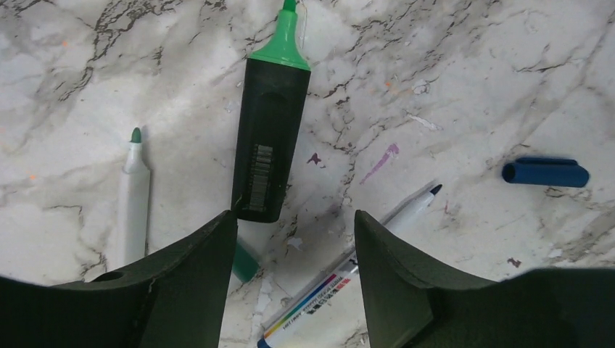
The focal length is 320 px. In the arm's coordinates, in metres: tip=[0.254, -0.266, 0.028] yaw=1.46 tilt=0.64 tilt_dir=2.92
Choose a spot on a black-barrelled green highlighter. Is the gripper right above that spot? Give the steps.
Black-barrelled green highlighter: at (267, 138)
Going straight down, the gripper lands at: (293, 207)
Error right in the image: about -0.012 m
Error up in the image: about 0.037 m
Image right, in the arm's axes = (cos(yaw), sin(yaw)) = (cos(1.46), sin(1.46)) = (0.111, 0.994)
Image up, in the arm's axes = (-sin(yaw), cos(yaw)) = (-0.994, 0.111)
Move = error right * image right + error up * image up = -0.012 * (0.111, 0.994) + 0.037 * (-0.994, 0.111) = (-0.038, -0.008) m
New position = tip + move = (0.254, -0.266) + (-0.038, -0.008) = (0.216, -0.274) m
Distance to move = sqrt((-0.038)^2 + (-0.008)^2) = 0.039 m
Lined up (within 0.02 m)? 0.039 >= 0.02, so no
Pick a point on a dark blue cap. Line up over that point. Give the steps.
Dark blue cap: at (545, 173)
Going straight down, the gripper lands at: (293, 207)
Error right in the image: about 0.129 m
Error up in the image: about 0.018 m
Image right, in the arm's axes = (cos(yaw), sin(yaw)) = (cos(1.46), sin(1.46)) = (0.111, 0.994)
Image up, in the arm's axes = (-sin(yaw), cos(yaw)) = (-0.994, 0.111)
Move = error right * image right + error up * image up = 0.129 * (0.111, 0.994) + 0.018 * (-0.994, 0.111) = (-0.004, 0.130) m
New position = tip + move = (0.254, -0.266) + (-0.004, 0.130) = (0.250, -0.136) m
Distance to move = sqrt((-0.004)^2 + 0.130^2) = 0.130 m
Lined up to begin with (within 0.02 m)? 0.130 >= 0.02, so no
